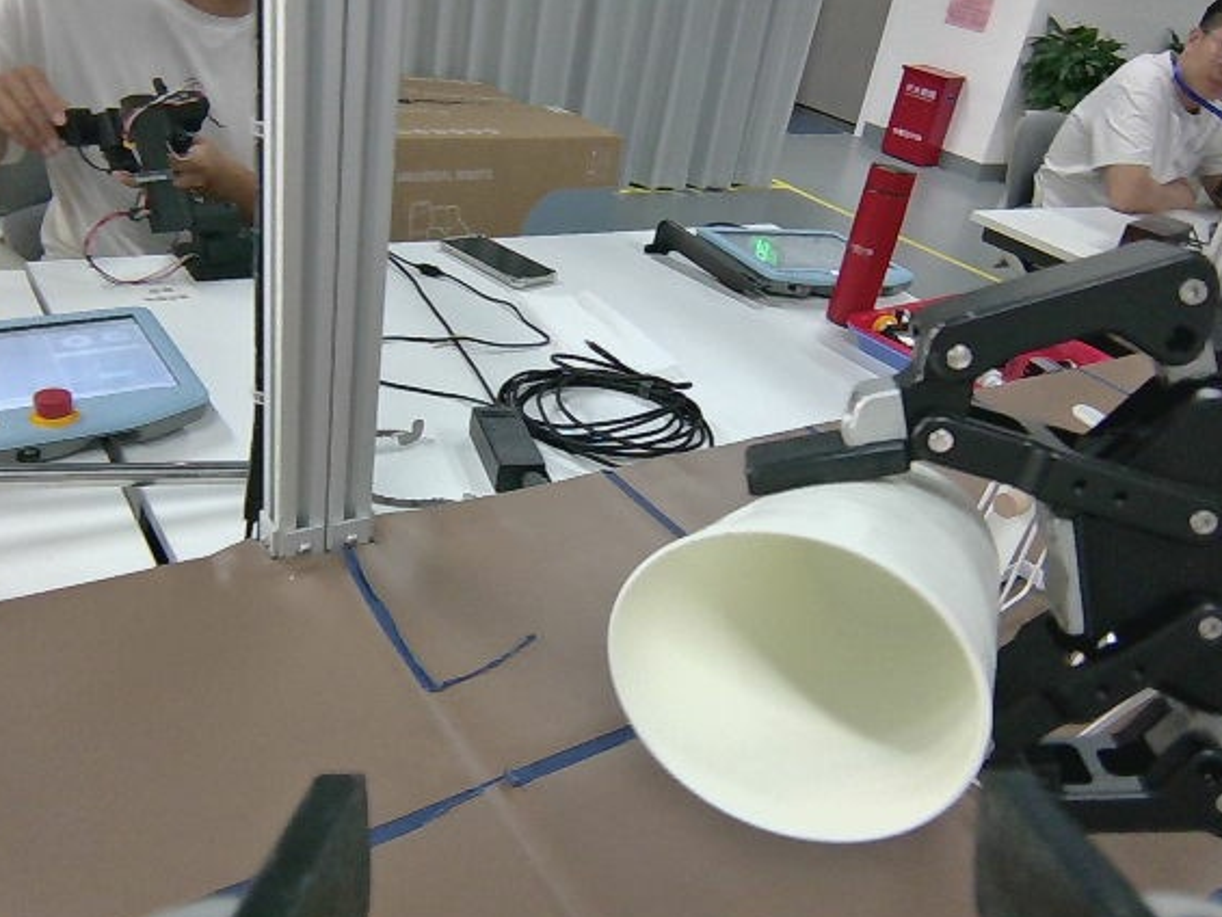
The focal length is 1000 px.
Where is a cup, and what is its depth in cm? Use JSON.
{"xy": [803, 649], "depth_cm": 25.2}
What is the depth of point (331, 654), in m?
0.576
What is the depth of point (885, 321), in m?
1.364
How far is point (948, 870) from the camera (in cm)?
52.3
